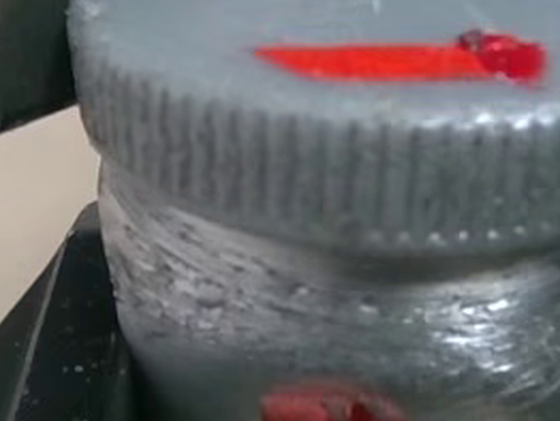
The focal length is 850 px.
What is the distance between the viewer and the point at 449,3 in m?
0.06

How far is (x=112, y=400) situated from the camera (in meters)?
0.06

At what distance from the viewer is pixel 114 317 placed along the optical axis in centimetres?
6.9

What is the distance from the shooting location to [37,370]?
0.07 metres

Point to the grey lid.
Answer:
[383,99]

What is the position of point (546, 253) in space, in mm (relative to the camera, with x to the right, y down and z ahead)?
(17, 3, 55)

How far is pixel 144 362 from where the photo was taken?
0.07 meters

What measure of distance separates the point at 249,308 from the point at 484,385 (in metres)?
0.02

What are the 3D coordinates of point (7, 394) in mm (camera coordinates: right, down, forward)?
(-20, 14, 63)

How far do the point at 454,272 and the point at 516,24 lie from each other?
1.8cm

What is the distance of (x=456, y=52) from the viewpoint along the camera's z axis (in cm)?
5.5

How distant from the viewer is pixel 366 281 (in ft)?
0.18

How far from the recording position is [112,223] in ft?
0.21

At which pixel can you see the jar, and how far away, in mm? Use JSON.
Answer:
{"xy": [362, 349], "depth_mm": 56}
